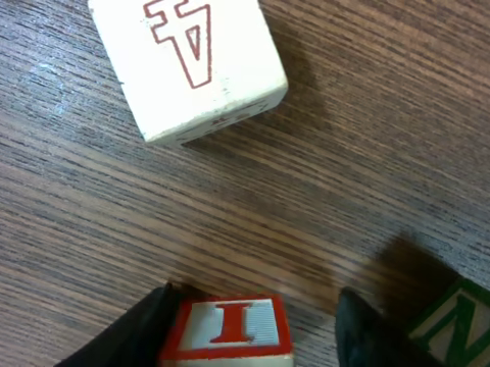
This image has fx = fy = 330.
Judging by eye, the small wooden red-I cube seen at (228, 328) is 83 millimetres from the camera.
